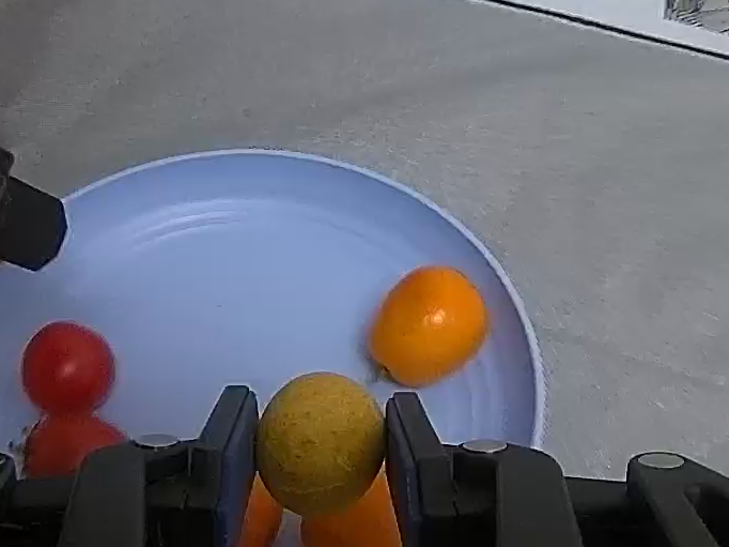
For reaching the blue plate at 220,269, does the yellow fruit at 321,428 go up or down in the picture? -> up
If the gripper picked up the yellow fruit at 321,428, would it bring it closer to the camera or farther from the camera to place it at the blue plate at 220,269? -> farther
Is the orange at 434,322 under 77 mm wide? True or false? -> true
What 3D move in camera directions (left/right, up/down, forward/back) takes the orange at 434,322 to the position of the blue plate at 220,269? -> 73 mm to the left; 14 mm up; 44 mm forward
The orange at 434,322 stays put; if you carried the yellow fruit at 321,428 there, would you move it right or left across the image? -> right
